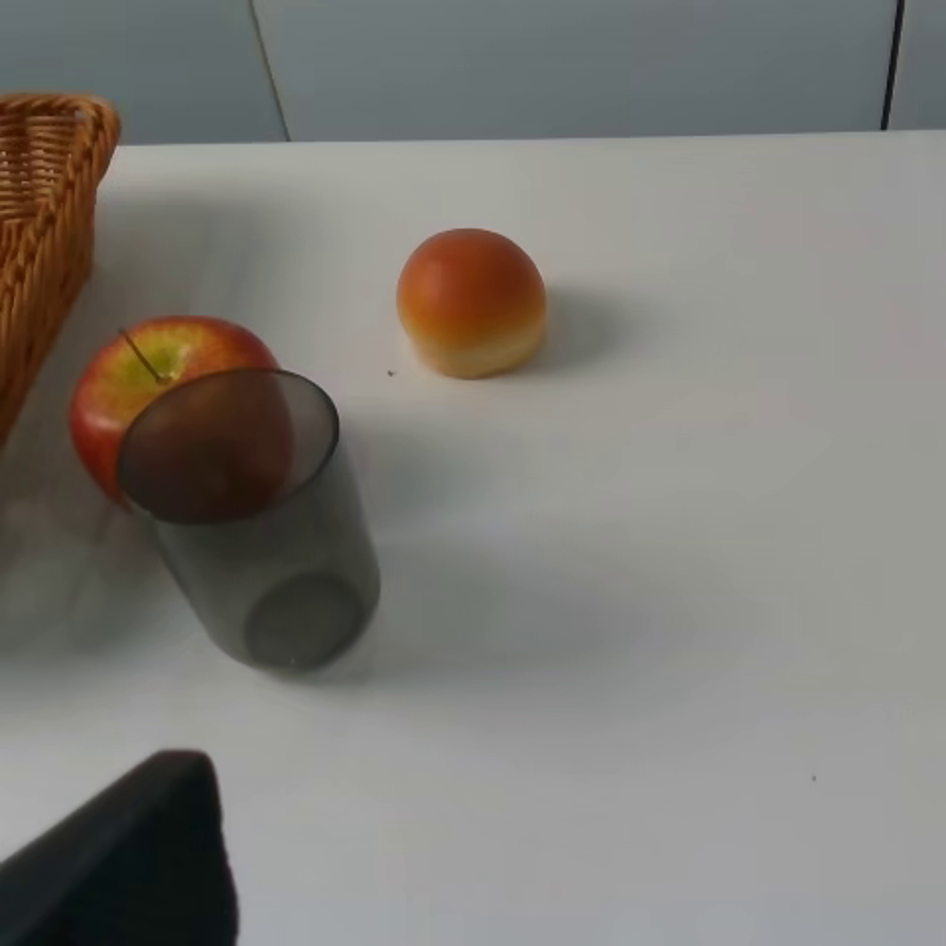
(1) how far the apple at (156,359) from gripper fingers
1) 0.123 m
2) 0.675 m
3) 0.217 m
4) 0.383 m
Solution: 4)
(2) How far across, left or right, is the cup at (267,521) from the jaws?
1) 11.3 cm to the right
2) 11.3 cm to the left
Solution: 2)
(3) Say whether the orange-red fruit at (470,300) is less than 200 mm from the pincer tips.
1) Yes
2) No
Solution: 2)
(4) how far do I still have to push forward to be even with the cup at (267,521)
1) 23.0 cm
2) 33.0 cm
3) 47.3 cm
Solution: 1)
